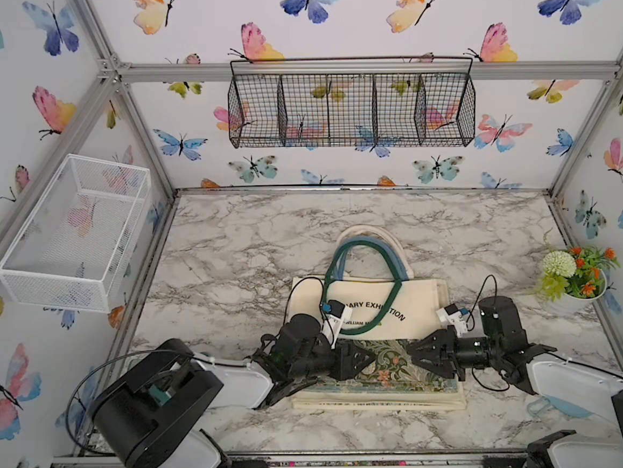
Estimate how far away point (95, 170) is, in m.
0.78
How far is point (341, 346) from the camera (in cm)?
76.1
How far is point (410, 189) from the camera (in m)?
1.28
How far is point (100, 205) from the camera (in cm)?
92.6
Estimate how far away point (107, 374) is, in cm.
93.8
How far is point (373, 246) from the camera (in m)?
1.07
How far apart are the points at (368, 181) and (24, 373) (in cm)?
94.8
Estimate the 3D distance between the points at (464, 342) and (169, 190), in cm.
95.2
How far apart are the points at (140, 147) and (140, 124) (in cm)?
6.7
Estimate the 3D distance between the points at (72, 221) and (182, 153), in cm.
44.4
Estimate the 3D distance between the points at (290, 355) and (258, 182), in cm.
70.3
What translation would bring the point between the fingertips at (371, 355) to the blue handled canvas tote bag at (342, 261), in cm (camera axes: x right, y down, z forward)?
-6.0, -18.2, 19.0
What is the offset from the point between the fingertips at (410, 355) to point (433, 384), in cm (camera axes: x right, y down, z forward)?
4.6, 5.5, -1.2
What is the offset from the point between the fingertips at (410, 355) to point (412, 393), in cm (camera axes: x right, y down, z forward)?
0.9, 8.5, 1.9
